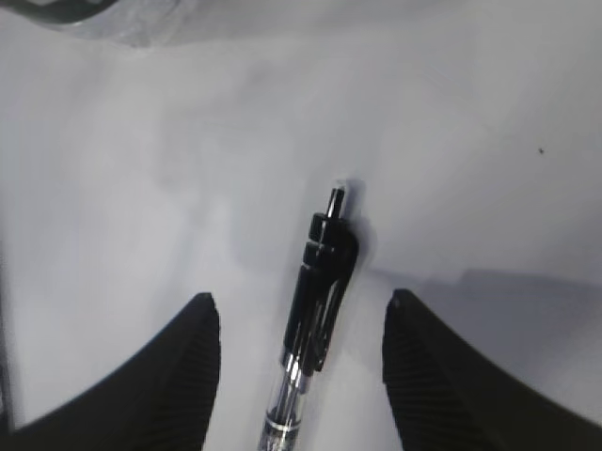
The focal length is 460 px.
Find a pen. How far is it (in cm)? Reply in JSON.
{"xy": [331, 248], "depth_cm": 13.8}
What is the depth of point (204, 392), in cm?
10.1
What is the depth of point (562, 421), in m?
0.07
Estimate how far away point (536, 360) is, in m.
0.14
